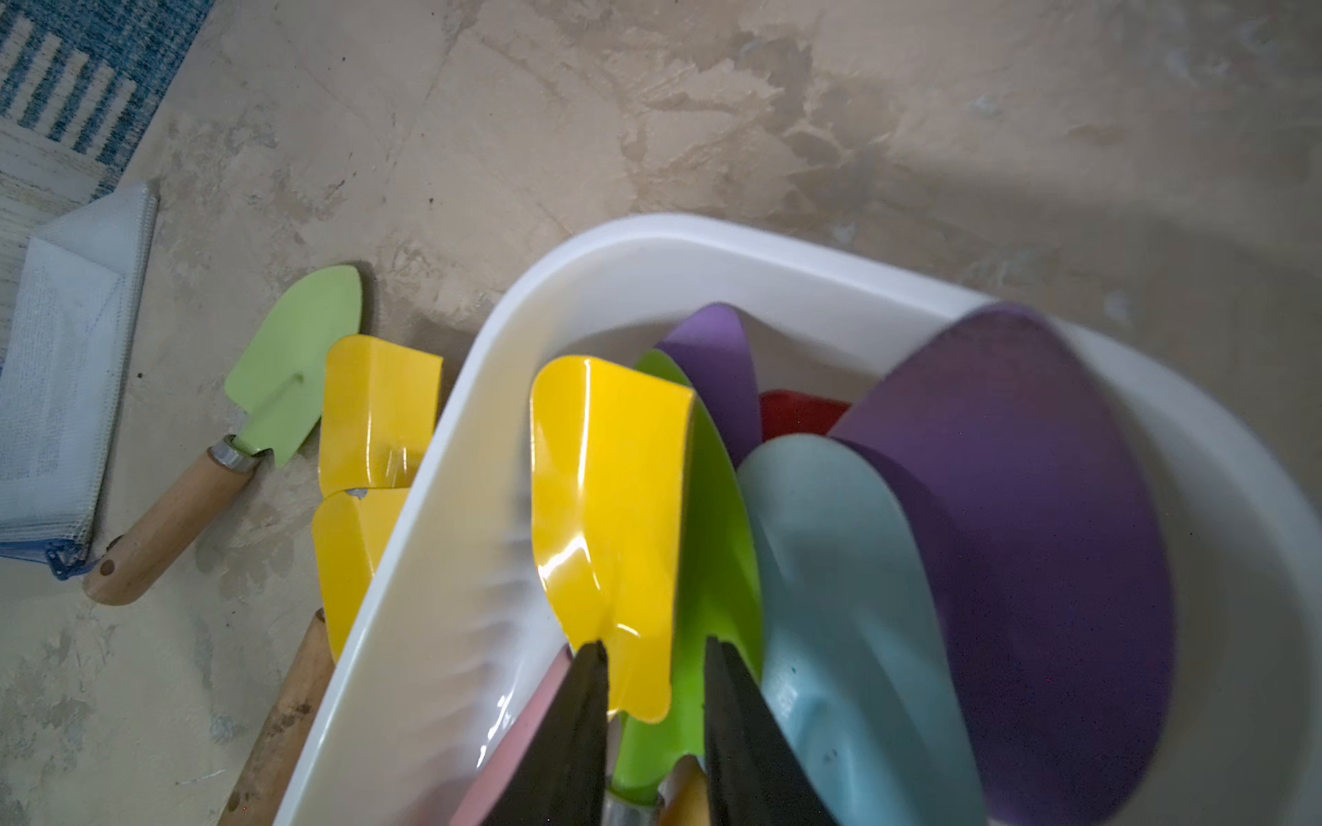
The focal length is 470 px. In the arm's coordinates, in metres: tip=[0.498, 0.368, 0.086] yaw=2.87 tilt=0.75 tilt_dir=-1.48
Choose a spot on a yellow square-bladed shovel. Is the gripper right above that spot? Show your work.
Yellow square-bladed shovel: pixel (607, 486)
Spot straight below the gripper: (668, 661)
Gap right in the picture ≈ -0.012 m
Gap up in the picture ≈ 0.036 m
Picture right, in the arm's axes = (cos(yaw), sin(yaw)) = (cos(2.87), sin(2.87)) = (-0.963, 0.268)
Picture up, in the arm's axes = (-sin(yaw), cos(yaw)) = (-0.268, -0.963)
Move = gap right * picture right + gap up * picture up = -0.012 * (-0.963, 0.268) + 0.036 * (-0.268, -0.963) = (0.002, -0.038) m
New position = tip + move = (0.498, 0.368) + (0.002, -0.038) = (0.500, 0.330) m
Distance to move = sqrt(0.002^2 + (-0.038)^2) = 0.038 m
Lined up (within 0.02 m)? 0.038 >= 0.02, so no
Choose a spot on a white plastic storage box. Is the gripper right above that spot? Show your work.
White plastic storage box: pixel (644, 248)
Spot straight below the gripper: (668, 661)
Gap right in the picture ≈ -0.002 m
Gap up in the picture ≈ 0.088 m
Picture right, in the arm's axes = (cos(yaw), sin(yaw)) = (cos(2.87), sin(2.87)) = (-0.963, 0.268)
Picture up, in the arm's axes = (-sin(yaw), cos(yaw)) = (-0.268, -0.963)
Move = gap right * picture right + gap up * picture up = -0.002 * (-0.963, 0.268) + 0.088 * (-0.268, -0.963) = (-0.022, -0.085) m
New position = tip + move = (0.498, 0.368) + (-0.022, -0.085) = (0.476, 0.283) m
Distance to move = sqrt((-0.022)^2 + (-0.085)^2) = 0.088 m
Lined up (within 0.02 m)? 0.088 >= 0.02, so no
